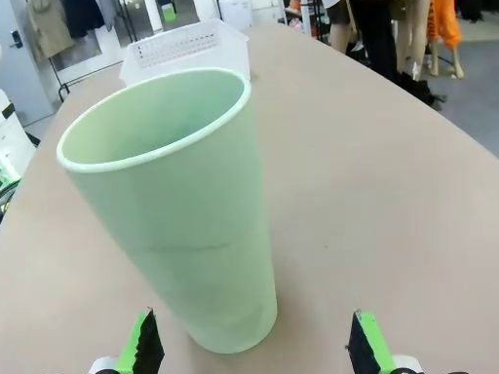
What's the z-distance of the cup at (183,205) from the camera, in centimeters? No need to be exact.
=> 12 centimeters.
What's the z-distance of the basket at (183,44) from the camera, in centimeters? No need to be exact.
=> 72 centimeters.
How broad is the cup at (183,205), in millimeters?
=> 70 millimeters.
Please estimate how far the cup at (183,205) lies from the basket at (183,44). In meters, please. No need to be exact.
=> 0.72 meters.
